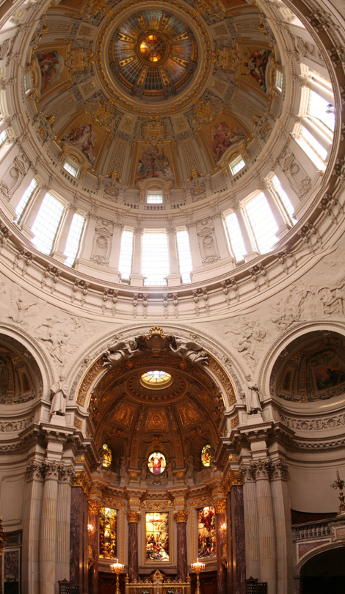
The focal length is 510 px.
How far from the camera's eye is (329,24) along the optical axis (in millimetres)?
18456

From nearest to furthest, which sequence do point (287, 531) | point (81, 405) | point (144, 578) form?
point (287, 531) → point (81, 405) → point (144, 578)

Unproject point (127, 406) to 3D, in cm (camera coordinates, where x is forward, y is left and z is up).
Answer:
(3170, 279, -676)

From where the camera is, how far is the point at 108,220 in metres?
31.9

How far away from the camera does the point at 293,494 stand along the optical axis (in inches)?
906

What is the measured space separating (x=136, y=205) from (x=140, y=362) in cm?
1098

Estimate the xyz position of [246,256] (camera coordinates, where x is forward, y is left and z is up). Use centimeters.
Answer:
(2805, -400, 222)

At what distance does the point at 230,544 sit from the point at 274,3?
1006 inches

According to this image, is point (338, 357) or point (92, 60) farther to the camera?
point (92, 60)

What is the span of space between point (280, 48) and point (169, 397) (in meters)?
20.7

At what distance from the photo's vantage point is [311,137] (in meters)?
26.7

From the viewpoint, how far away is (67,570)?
20802mm

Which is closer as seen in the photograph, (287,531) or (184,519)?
(287,531)

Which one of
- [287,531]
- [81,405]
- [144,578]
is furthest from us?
[144,578]

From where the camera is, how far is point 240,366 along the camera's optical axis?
25.0 metres

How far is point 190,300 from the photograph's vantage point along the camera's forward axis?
1111 inches

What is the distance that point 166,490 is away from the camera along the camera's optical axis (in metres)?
31.9

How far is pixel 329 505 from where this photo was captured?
2268 centimetres

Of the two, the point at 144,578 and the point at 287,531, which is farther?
the point at 144,578

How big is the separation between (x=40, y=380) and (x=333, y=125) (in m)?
18.5

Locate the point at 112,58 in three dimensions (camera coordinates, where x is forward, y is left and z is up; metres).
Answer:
(33.42, 3.92, 15.65)

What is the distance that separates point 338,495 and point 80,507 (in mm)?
11267

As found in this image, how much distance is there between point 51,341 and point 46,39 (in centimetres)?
1728
